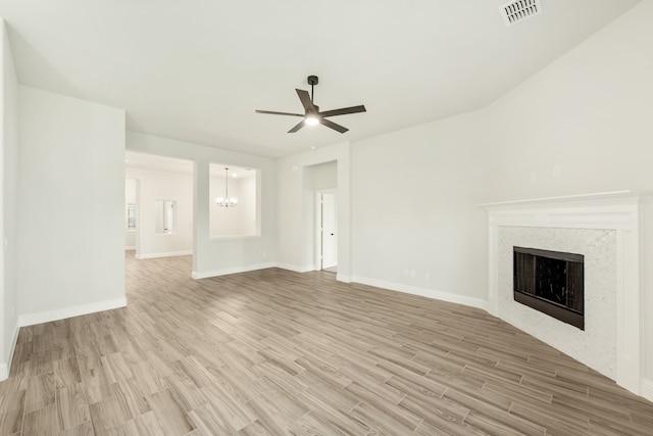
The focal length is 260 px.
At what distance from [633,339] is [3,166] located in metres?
5.63

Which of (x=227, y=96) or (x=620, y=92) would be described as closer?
(x=620, y=92)

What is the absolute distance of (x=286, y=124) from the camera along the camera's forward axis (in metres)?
4.70

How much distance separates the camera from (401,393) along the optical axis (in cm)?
210

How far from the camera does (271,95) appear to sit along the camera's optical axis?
358 centimetres

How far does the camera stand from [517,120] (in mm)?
3475

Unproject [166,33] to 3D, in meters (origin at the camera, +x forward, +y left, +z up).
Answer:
(2.42, 1.50, 1.73)

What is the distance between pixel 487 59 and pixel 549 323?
305 cm

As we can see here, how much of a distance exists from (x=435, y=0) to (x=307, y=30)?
109 centimetres

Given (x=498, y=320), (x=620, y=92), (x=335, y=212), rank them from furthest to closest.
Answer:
(x=335, y=212) → (x=498, y=320) → (x=620, y=92)

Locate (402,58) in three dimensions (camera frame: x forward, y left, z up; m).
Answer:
(2.80, -0.82, 1.72)

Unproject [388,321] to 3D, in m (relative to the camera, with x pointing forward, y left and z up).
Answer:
(3.61, -0.86, -1.44)

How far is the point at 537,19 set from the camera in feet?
7.48

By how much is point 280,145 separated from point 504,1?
4.75 m

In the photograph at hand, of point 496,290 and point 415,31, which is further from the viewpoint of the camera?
point 496,290

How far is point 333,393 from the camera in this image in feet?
6.89

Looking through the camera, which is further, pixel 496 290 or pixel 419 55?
pixel 496 290

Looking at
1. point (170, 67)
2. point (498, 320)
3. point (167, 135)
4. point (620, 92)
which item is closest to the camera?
point (620, 92)

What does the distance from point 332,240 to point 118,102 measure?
5626mm

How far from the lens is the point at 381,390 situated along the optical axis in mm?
2137

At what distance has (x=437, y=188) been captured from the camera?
4617 millimetres

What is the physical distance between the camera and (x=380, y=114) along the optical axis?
429 cm

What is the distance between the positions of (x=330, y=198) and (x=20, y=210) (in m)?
5.90
